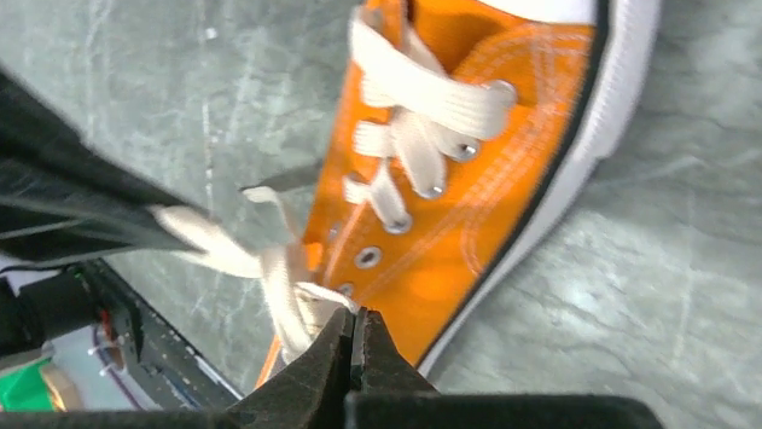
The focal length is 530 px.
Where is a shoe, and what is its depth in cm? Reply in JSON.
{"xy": [500, 52], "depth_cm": 13.2}
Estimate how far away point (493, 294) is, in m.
0.210
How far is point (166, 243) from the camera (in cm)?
18.6
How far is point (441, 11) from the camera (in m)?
0.138
